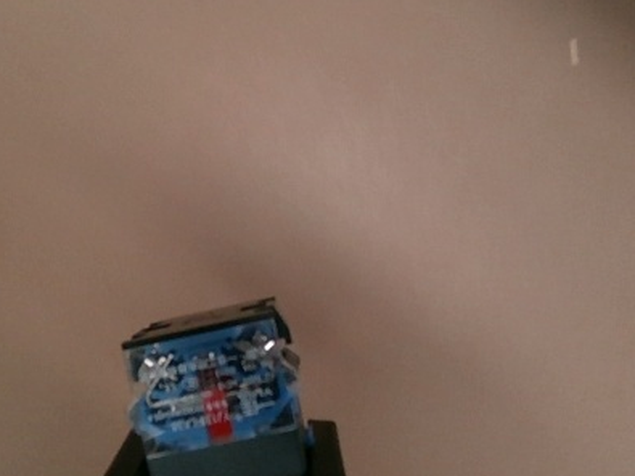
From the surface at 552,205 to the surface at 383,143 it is 12.6 cm.
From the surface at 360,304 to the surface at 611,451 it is 20.6 cm.
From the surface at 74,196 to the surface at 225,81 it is 14.4 cm.
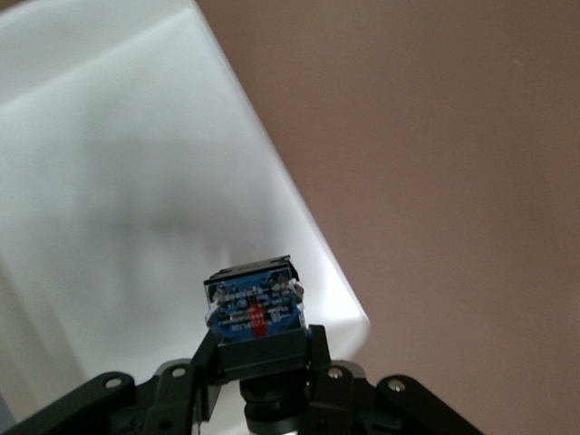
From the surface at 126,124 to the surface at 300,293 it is 19.2 cm.
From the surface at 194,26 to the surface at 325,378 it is 25.1 cm.
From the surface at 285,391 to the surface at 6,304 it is 22.2 cm.
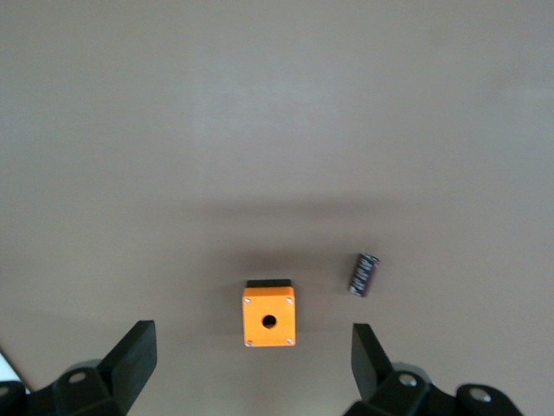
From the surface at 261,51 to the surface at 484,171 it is 37.4 cm.
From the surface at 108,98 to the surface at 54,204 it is 18.2 cm.
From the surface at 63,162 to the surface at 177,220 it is 18.5 cm.
